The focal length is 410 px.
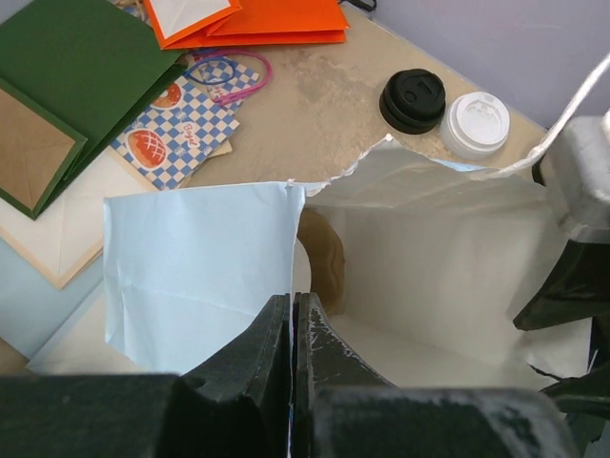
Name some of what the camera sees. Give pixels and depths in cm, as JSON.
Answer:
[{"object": "white lid", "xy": [474, 125], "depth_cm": 53.9}]

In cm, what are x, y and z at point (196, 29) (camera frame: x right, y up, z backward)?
(-12.9, 23.9, -49.4)

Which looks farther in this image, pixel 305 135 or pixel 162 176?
pixel 305 135

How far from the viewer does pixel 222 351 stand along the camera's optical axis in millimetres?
91

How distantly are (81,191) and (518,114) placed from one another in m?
0.606

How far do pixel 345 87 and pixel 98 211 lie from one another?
36.1cm

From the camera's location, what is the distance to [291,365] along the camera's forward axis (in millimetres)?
83

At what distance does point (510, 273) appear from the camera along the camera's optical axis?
0.933 feet

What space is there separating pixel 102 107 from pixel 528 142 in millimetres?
572

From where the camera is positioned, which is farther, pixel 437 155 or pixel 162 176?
pixel 437 155

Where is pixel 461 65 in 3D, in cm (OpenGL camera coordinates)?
(25.1, 26.1, -64.6)

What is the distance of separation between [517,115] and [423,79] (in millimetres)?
166

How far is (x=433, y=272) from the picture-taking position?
0.328m

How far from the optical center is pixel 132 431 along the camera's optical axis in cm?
3.1

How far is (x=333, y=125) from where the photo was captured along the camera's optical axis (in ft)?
1.832

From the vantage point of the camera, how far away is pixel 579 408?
213 mm

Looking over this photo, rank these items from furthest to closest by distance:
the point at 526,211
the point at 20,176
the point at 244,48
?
the point at 244,48 → the point at 20,176 → the point at 526,211

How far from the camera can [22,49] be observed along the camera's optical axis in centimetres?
49.8
